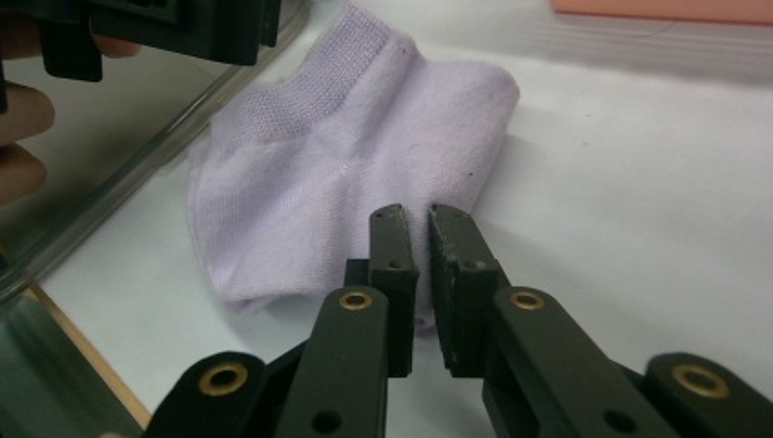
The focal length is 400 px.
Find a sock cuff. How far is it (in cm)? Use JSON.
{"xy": [283, 106], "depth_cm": 11.7}
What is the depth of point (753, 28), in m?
0.137
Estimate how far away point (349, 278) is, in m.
0.079
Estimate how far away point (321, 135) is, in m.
0.119
